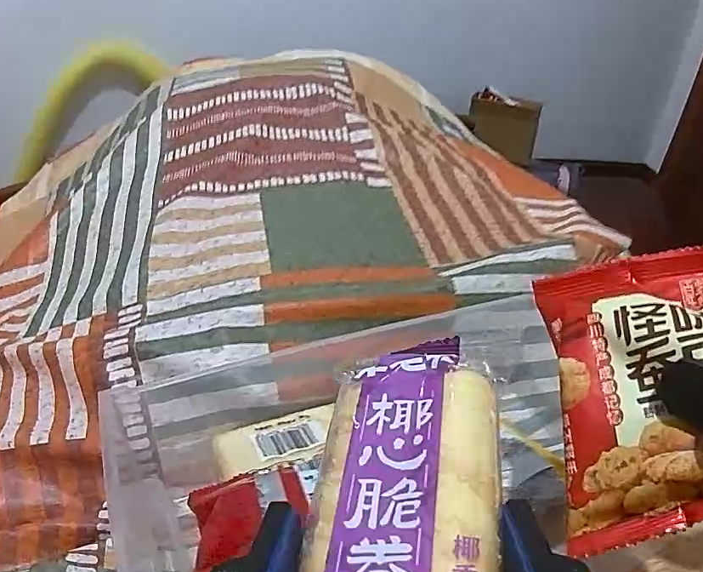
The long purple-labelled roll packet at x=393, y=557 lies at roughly 0.089 m from the camera.
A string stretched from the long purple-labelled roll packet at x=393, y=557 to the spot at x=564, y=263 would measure 0.326 m.
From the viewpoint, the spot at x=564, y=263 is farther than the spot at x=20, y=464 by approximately 0.128 m.
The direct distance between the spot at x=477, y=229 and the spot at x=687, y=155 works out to 1.999 m.
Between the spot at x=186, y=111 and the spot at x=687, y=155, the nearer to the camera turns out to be the spot at x=186, y=111.
